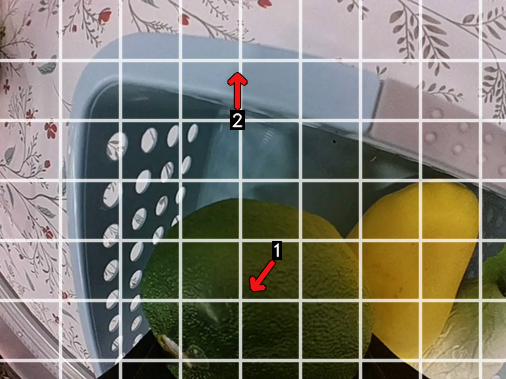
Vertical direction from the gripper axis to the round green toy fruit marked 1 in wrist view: up
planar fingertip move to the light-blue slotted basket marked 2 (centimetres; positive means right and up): [0, 9]
